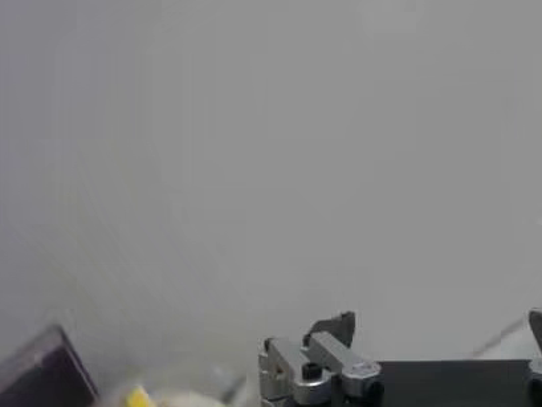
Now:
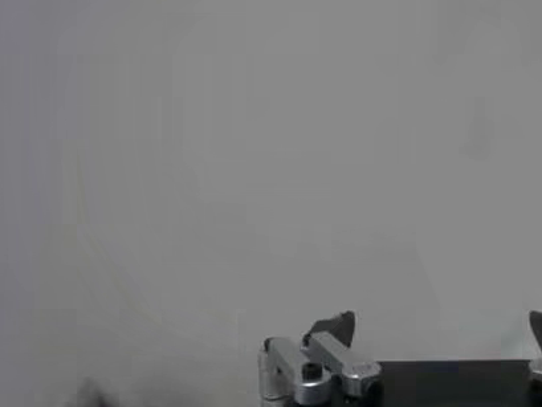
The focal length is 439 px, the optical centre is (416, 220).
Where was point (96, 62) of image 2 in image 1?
[185, 44]
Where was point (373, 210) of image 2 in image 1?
[360, 213]
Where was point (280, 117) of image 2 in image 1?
[310, 121]
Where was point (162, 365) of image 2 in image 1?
[129, 309]
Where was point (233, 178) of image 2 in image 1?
[257, 158]
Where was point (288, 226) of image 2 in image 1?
[287, 208]
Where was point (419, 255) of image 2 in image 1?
[387, 261]
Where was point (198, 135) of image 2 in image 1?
[241, 118]
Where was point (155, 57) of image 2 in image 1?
[232, 52]
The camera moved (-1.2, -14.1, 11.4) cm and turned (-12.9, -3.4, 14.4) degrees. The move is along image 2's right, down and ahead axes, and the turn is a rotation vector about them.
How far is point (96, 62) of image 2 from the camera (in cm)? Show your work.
In image 1: (185, 44)
Lens distortion: small
Without the rotation = (185, 44) rotated by (12.9, 3.4, -14.4) degrees = (143, -6)
Shift in y = -6 − 62 = -68 px
Pixels from centre = -6 − 220 = -226 px
Depth = (focal length × move down − pixels from centre × move ahead) / shift = (439 × (-14.1) − (-226) × 11.4) / (-68) = (-6189.9 − (-2576.4)) / (-68) = -3613.5 / (-68) = 53.1 cm
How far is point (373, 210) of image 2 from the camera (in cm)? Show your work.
In image 1: (360, 213)
Lens distortion: small
Without the rotation = (360, 213) rotated by (12.9, 3.4, -14.4) degrees = (372, 125)
Shift in y = 125 − 210 = -85 px
Pixels from centre = 125 − 220 = -95 px
Depth = (focal length × move down − pixels from centre × move ahead) / shift = (439 × (-14.1) − (-95) × 11.4) / (-85) = (-6189.9 − (-1083)) / (-85) = -5106.9 / (-85) = 60.1 cm
